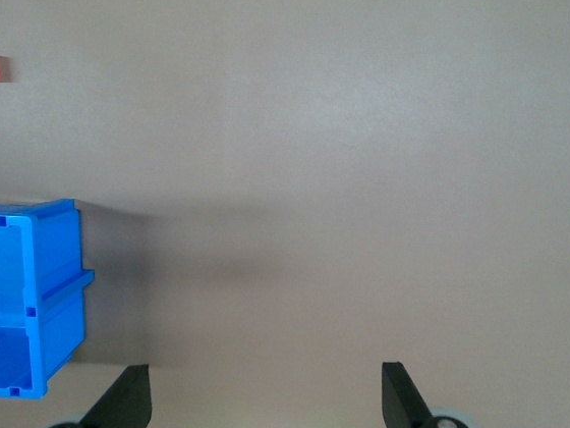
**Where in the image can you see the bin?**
column 25, row 285

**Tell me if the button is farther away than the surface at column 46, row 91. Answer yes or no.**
not in frame

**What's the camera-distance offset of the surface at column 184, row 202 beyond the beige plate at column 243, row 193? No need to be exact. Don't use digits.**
not in the image

